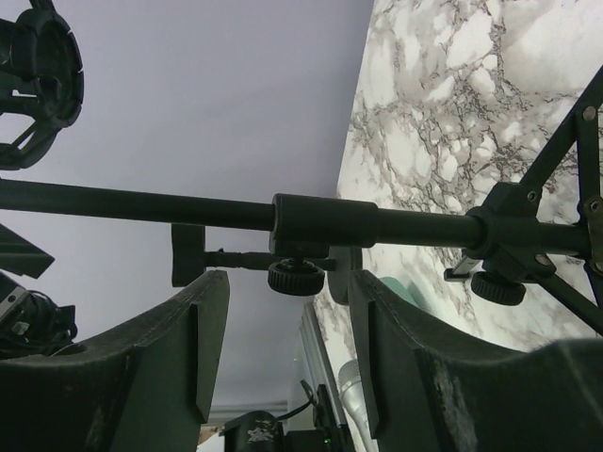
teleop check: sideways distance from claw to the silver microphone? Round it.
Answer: Looks like 0.05 m right.
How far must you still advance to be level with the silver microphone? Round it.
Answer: About 0.03 m, forward only.
